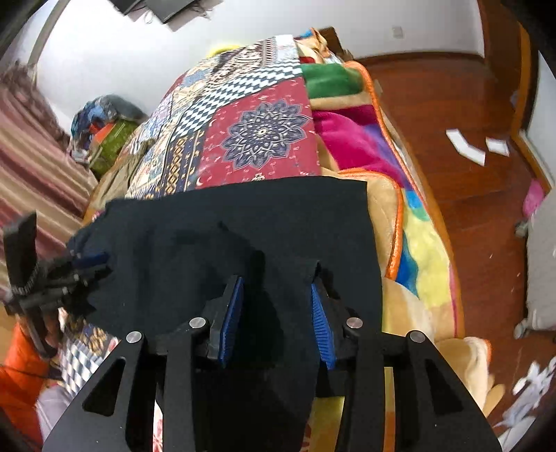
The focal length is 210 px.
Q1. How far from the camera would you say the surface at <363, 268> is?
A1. 13 cm

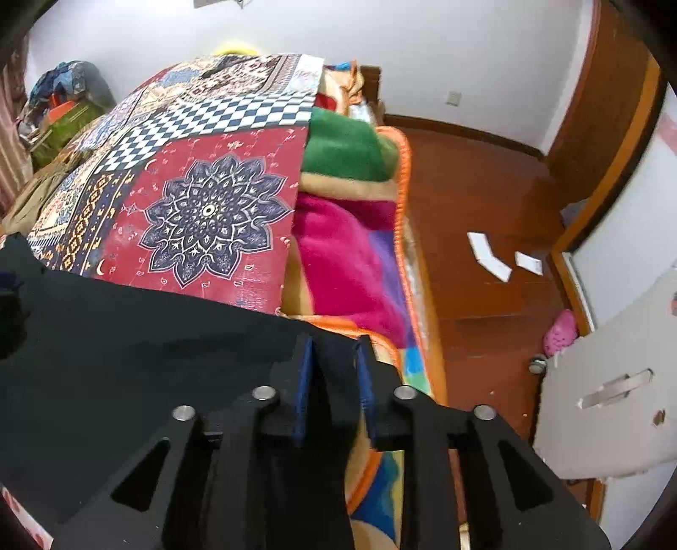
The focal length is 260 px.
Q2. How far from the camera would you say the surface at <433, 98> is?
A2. 117 cm

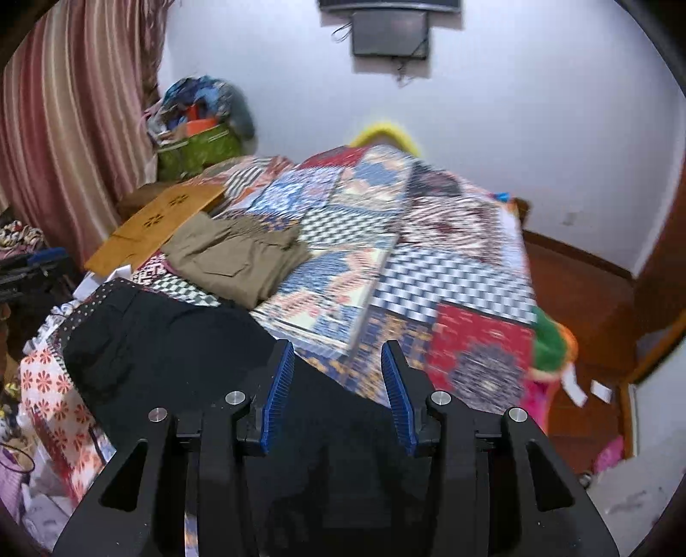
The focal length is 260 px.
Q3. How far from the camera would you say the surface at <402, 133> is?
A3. 127 cm

